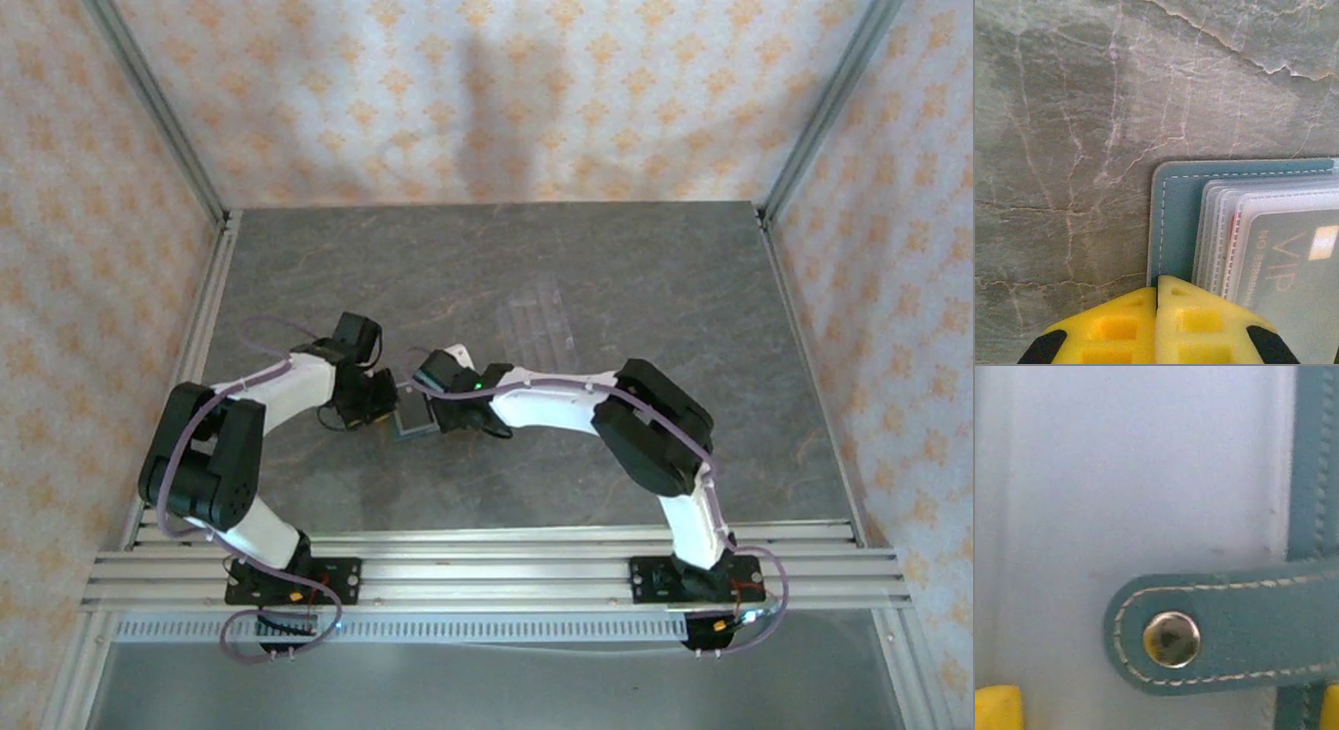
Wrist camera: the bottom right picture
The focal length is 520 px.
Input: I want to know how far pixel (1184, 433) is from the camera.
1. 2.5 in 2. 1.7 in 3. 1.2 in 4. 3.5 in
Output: 4
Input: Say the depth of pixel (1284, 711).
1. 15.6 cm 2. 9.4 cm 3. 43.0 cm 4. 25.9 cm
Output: 2
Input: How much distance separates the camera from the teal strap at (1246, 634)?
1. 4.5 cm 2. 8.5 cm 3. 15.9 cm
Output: 2
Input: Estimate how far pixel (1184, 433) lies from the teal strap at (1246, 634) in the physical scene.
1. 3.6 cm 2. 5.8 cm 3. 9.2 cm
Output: 1
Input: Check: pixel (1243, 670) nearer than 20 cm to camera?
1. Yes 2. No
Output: 1
